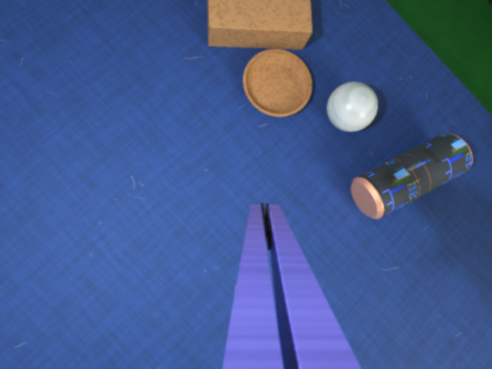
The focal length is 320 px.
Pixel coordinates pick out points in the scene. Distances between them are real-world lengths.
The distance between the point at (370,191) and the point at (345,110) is 9.3 cm.
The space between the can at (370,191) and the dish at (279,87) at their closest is 10.3 cm.
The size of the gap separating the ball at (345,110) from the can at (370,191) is 4.7 cm.
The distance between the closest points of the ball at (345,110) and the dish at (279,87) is 2.2 cm.
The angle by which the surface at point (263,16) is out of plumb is 90 deg.
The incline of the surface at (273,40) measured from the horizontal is 90 deg.
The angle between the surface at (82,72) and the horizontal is 0 deg.
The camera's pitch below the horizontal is 80 deg.
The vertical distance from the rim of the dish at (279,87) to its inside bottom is 1.1 cm.
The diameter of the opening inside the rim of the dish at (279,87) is 7.8 cm.
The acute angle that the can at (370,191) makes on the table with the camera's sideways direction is 26 deg.
